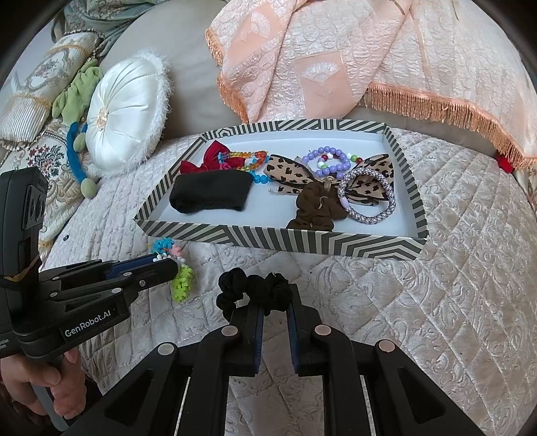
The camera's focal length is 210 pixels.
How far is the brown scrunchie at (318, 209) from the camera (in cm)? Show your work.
Real size ≈ 5.1 cm
Edge pixels: (296, 203), (346, 217)
Size in the image = √((346 − 296)² + (217 − 203)²) = 52 px
Distance from the camera = focal length × real size ÷ size in the image = 210 × 5.1 ÷ 52 = 20.6 cm
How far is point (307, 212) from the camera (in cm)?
18.7
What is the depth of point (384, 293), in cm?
15.3
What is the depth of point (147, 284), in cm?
13.5
